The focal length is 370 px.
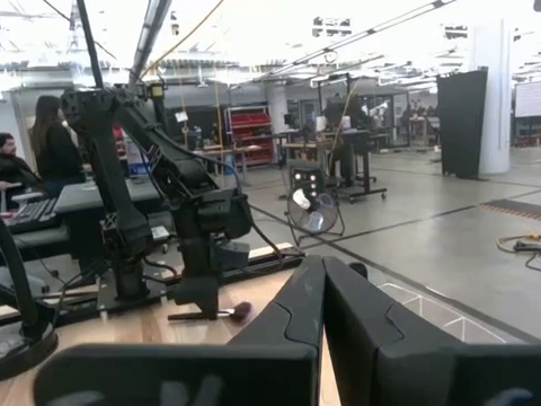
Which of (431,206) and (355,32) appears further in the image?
(355,32)

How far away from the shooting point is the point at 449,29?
5.229 m

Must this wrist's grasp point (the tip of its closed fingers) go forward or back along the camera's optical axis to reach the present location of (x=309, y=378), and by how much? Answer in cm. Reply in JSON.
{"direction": "back", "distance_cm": 7.2}

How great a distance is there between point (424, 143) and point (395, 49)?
1509 mm

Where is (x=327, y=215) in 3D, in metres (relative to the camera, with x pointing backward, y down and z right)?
(-3.642, 0.130, 0.574)

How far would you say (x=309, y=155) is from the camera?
5.388 m

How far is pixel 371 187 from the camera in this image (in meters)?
5.104

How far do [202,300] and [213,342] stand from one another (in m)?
0.071

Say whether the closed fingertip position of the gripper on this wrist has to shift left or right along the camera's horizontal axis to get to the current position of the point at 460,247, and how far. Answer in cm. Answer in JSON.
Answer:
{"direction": "right", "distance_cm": 159.7}

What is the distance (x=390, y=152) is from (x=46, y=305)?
226.31 inches

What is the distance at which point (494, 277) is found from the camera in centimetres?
245.6

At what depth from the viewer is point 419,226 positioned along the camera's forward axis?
143.97 inches

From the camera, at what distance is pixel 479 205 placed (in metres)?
4.066

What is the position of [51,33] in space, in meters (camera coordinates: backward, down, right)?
(-4.651, -2.117, -2.731)

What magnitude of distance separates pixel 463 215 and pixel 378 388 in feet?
14.101

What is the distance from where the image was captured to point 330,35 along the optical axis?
532.0cm

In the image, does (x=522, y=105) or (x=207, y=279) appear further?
(x=522, y=105)

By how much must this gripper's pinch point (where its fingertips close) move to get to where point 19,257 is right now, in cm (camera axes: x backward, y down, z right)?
(-47.8, 6.7, -40.9)

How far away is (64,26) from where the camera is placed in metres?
4.650

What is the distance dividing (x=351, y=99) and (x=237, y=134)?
1.752 metres

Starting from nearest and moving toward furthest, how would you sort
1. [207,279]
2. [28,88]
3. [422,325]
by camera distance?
[422,325] < [207,279] < [28,88]

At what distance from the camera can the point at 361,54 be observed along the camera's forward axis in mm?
5378

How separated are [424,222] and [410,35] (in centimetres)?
312.0

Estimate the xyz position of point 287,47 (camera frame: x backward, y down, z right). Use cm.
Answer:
(-534.2, -226.9, 26.3)

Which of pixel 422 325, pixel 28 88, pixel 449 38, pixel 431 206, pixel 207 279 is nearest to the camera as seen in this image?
pixel 422 325

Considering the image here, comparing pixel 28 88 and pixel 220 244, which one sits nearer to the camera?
pixel 220 244

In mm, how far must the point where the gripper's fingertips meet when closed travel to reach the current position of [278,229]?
3862
